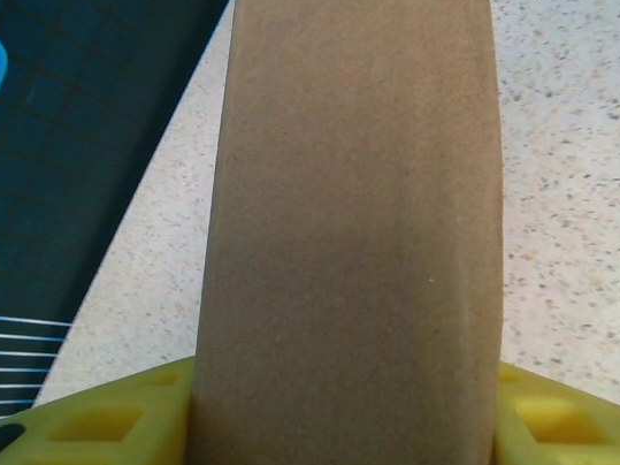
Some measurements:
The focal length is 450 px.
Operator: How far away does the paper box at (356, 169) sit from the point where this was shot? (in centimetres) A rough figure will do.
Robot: 7cm
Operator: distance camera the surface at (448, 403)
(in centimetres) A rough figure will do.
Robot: 6cm
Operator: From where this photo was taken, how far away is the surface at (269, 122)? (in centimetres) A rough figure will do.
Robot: 7cm
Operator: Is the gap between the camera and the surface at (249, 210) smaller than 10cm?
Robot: Yes
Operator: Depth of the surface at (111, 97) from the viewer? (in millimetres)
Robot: 438mm
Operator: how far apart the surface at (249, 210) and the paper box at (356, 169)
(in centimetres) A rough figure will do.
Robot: 2cm
